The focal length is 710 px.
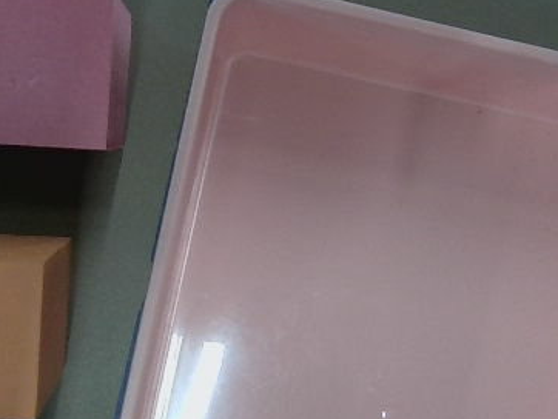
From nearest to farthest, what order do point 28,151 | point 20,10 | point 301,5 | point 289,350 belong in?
point 301,5, point 20,10, point 28,151, point 289,350

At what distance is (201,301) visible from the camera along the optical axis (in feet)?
1.101

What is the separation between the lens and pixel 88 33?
0.867ft

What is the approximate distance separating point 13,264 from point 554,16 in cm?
26.7

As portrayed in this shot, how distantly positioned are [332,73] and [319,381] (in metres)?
0.147

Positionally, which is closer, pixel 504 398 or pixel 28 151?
pixel 28 151

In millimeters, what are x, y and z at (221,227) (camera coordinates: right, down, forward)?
(-27, 8, 332)

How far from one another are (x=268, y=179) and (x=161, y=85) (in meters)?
0.066

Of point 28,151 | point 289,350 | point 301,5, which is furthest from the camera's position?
point 289,350

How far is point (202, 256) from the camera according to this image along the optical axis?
333mm

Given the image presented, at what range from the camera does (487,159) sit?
0.342 meters

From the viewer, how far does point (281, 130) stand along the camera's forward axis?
13.00 inches

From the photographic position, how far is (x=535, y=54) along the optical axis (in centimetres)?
23.7

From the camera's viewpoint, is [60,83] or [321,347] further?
[321,347]

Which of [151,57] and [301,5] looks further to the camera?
[151,57]

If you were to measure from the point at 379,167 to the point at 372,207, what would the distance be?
0.063ft

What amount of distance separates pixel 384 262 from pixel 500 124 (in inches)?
3.37

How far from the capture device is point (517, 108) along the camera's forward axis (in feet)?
1.108

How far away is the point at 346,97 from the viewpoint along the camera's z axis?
33.2 centimetres

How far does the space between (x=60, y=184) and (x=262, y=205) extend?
0.308 ft

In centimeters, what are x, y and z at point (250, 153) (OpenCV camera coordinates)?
(-1.3, -2.6, 33.0)

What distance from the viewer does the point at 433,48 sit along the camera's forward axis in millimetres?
250

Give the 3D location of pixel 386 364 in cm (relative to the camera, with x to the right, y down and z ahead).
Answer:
(5.1, 7.4, 34.9)
